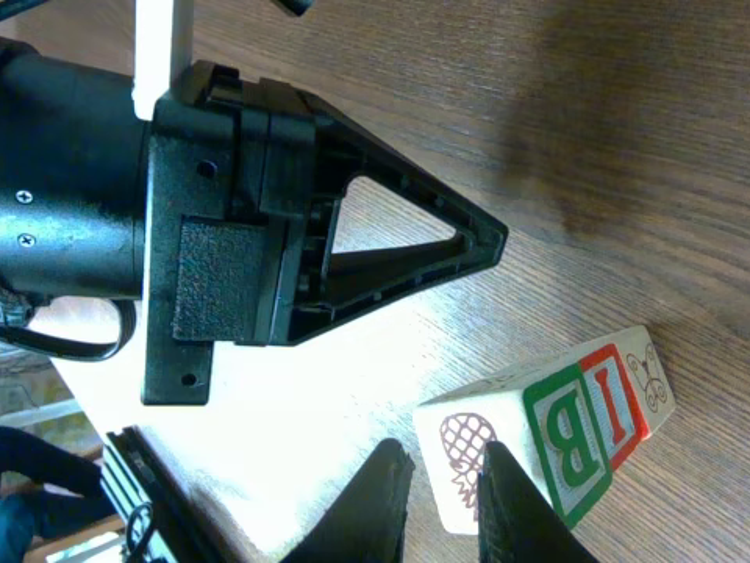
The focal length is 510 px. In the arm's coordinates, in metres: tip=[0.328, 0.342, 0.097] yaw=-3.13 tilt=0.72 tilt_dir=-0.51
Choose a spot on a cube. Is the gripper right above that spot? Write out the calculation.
Cube: at (574, 405)
Spot straight below the gripper: (475, 444)
Offset right in the image ≈ 0.011 m
Offset up in the image ≈ 0.005 m
Image right, in the arm's axes = (cos(yaw), sin(yaw)) = (cos(-3.13), sin(-3.13)) = (-1.000, -0.012)
Image up, in the arm's axes = (-sin(yaw), cos(yaw)) = (0.012, -1.000)
Move = offset right × image right + offset up × image up = 0.011 × (-1.000, -0.012) + 0.005 × (0.012, -1.000) = (-0.011, -0.005) m
Target = tip + move = (0.328, 0.342) + (-0.011, -0.005) = (0.317, 0.337) m
Length of the move = √((-0.011)² + (-0.005)²) = 0.012 m
Lined up (within 0.02 m)? 0.012 < 0.02, so yes
